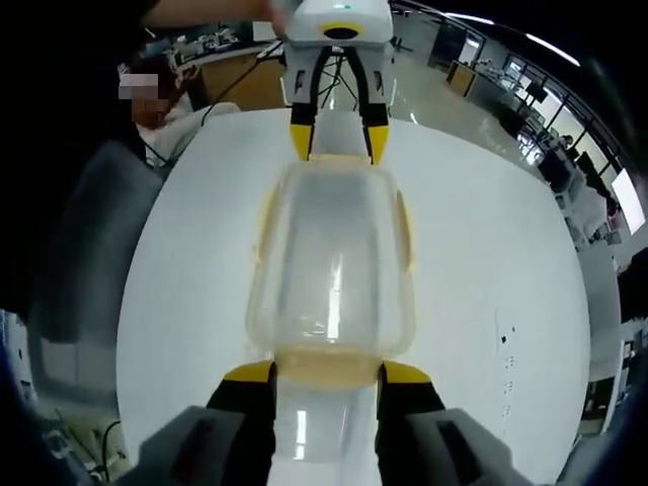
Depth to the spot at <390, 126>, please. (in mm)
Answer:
403 millimeters
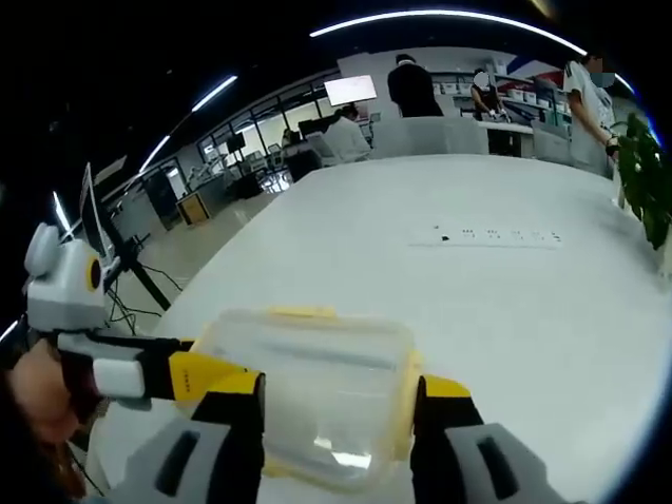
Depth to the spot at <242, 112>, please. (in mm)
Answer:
4618 millimeters
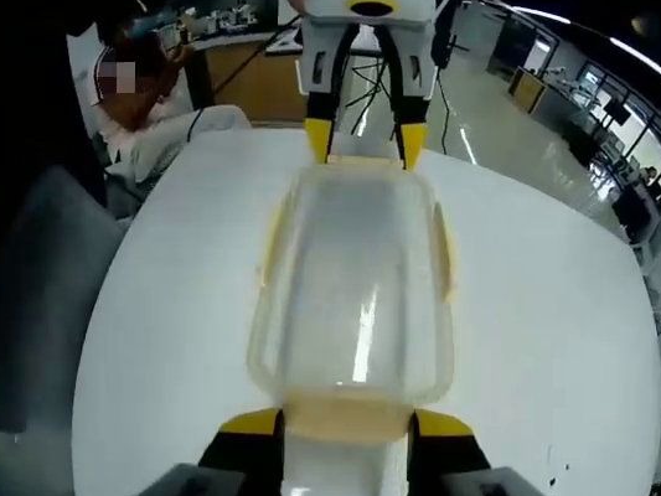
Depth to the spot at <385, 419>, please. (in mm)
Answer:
97 millimeters
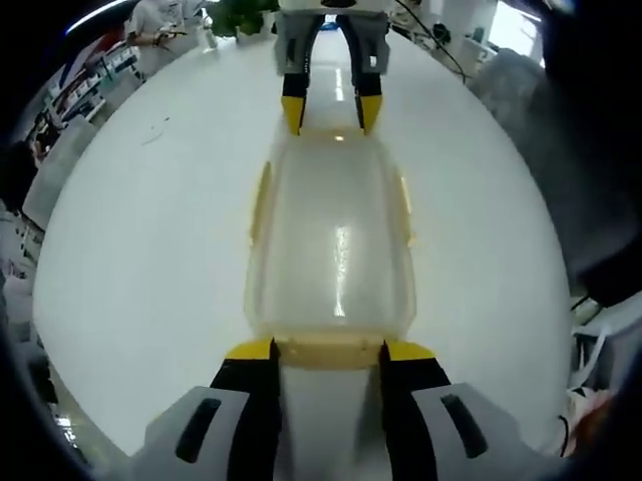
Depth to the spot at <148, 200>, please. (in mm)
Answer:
174 millimeters
